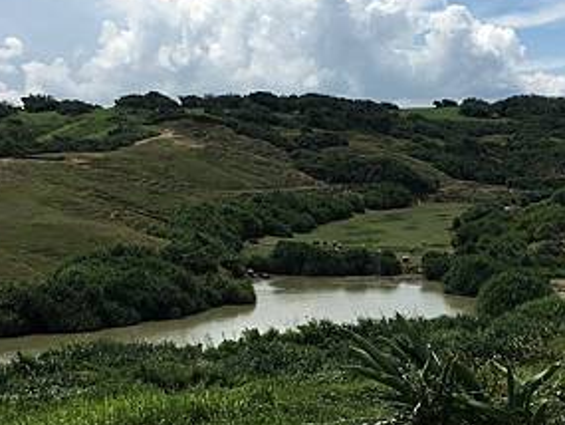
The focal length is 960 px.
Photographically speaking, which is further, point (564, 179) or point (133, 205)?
point (564, 179)

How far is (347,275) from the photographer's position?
45.4 metres

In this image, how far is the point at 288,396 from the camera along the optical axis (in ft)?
46.4

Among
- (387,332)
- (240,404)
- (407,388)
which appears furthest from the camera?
(387,332)

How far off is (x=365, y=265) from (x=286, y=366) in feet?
89.8

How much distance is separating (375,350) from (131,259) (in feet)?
92.2

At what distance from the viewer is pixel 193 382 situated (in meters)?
17.2

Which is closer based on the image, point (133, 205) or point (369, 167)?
point (133, 205)

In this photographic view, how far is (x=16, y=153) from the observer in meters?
63.9

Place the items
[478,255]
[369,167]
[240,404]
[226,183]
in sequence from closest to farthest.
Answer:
[240,404] < [478,255] < [226,183] < [369,167]

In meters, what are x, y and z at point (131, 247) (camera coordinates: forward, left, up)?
(38.38, 5.92, -1.39)

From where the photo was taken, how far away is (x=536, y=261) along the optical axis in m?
44.2

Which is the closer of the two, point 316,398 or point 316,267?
point 316,398

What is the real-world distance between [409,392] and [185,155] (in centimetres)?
6454

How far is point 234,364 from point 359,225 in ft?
142

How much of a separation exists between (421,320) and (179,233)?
2303 cm

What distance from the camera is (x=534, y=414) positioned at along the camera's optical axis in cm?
679

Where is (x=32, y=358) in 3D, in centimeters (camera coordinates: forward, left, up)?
(1996, 511, -300)

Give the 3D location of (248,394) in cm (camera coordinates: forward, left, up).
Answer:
(1395, 49, -264)

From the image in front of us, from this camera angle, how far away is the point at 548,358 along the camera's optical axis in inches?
740

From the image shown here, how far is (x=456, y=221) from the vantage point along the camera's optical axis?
56574mm

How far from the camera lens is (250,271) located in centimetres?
4531

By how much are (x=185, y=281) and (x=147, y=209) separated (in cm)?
1891
